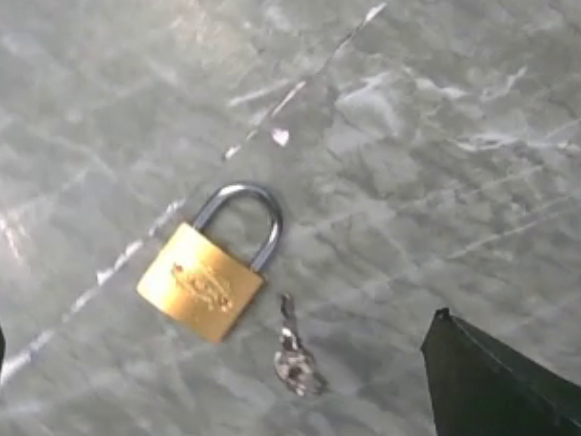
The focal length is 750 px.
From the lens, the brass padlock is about 27.4 centimetres away.
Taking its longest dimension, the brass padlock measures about 5.8 centimetres.
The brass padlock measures 3.7 centimetres across.
